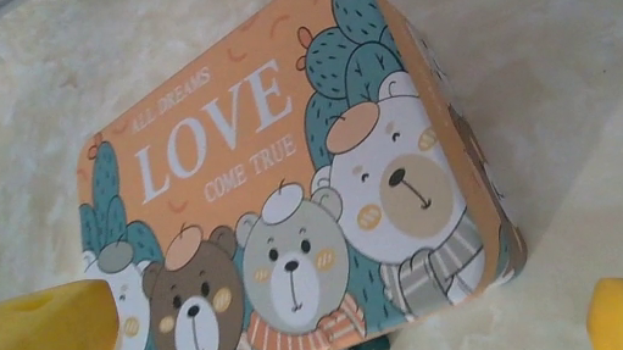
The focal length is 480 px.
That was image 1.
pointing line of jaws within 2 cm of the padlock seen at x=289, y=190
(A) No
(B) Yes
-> (A) No
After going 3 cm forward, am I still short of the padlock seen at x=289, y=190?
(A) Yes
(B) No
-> (A) Yes
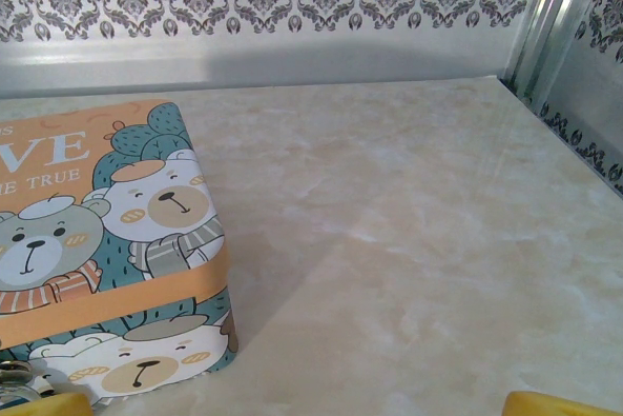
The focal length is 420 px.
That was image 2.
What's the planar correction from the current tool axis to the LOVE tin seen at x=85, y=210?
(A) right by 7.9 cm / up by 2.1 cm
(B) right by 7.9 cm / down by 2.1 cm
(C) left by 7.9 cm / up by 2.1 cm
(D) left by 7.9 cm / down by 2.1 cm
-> (C) left by 7.9 cm / up by 2.1 cm
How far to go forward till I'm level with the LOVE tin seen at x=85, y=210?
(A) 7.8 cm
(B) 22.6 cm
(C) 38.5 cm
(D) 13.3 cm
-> (A) 7.8 cm
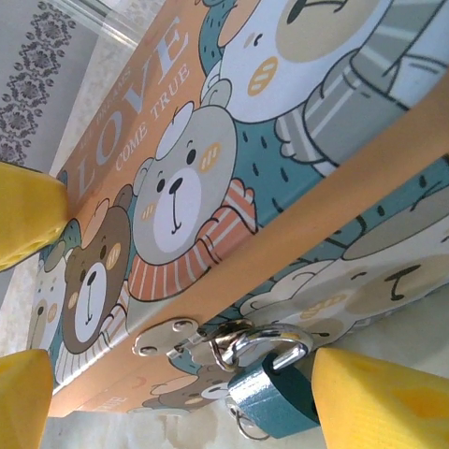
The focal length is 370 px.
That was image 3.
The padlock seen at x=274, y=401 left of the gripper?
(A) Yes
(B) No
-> (B) No
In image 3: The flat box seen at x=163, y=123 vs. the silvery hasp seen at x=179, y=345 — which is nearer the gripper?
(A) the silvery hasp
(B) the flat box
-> (A) the silvery hasp
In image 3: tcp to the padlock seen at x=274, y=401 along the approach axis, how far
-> 0.8 cm.
